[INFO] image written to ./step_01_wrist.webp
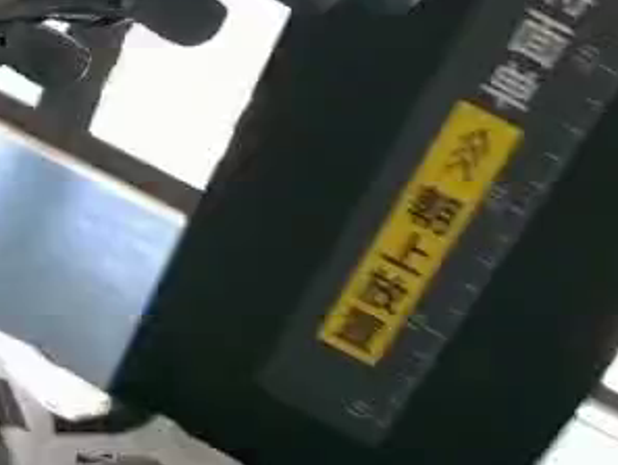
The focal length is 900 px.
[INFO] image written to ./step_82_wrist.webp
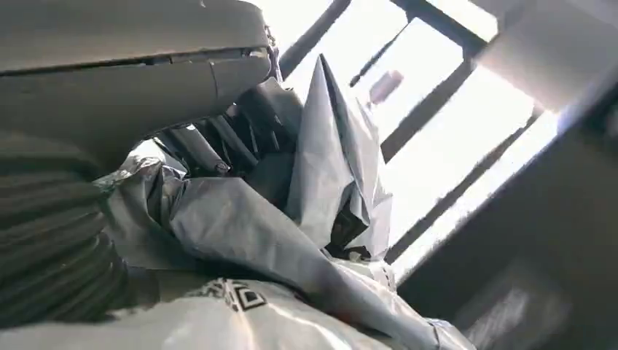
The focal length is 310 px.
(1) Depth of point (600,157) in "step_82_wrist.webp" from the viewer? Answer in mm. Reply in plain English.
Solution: Point (600,157) in "step_82_wrist.webp" lies at roughly 234mm from the camera.
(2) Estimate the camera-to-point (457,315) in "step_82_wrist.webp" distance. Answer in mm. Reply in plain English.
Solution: Along the camera's viewing axis, point (457,315) in "step_82_wrist.webp" is 247mm out.
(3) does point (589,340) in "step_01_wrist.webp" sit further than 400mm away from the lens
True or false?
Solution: false
